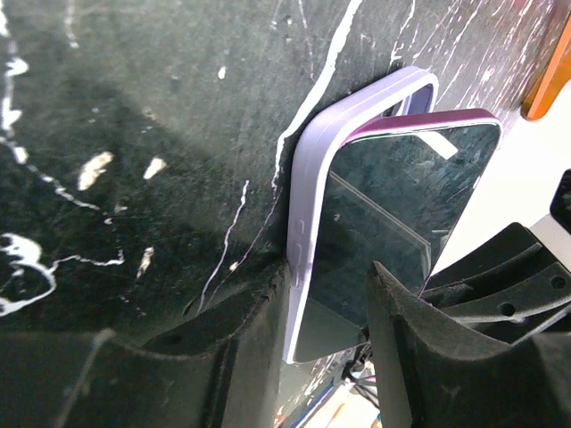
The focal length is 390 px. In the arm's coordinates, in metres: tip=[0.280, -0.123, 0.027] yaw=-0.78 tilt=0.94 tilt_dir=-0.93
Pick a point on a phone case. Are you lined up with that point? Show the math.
Phone case: pixel (303, 196)
Where the gripper would land, going straight down: (325, 263)
Offset right in the image ≈ 0.000 m
Offset up in the image ≈ 0.039 m
Image right, in the arm's axes = (cos(yaw), sin(yaw)) = (cos(-0.78), sin(-0.78)) = (0.711, -0.703)
Image up, in the arm's axes = (-sin(yaw), cos(yaw)) = (0.703, 0.711)
Move = offset right × image right + offset up × image up = 0.000 × (0.711, -0.703) + 0.039 × (0.703, 0.711) = (0.027, 0.028) m
New position = tip + move = (0.280, -0.123) + (0.027, 0.028) = (0.307, -0.095) m
Length of the move = √(0.027² + 0.028²) = 0.039 m
Lined up (within 0.02 m)? 0.039 ≥ 0.02, so no
